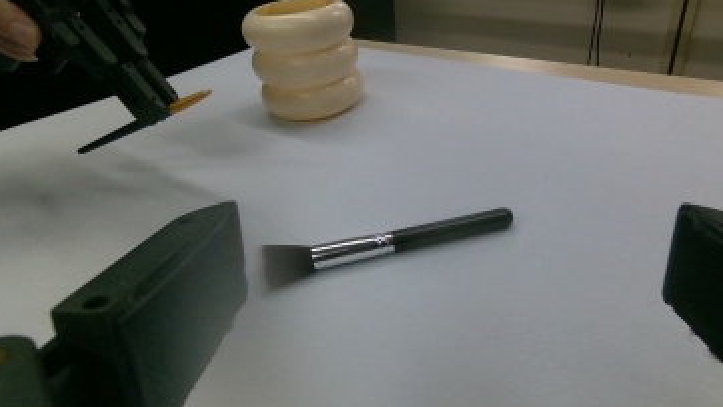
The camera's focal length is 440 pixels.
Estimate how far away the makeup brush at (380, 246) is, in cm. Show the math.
Physical size ~ 14.0 cm
Edges: (267, 265), (505, 227)
Apparent size = sqrt((505 - 267)**2 + (265 - 227)**2) = 241 px
Distance = focal length * physical size / apparent size = 440 * 14.0 / 241 = 25.6 cm
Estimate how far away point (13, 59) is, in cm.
26.5
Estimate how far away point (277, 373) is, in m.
0.192
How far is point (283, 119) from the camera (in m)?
0.430
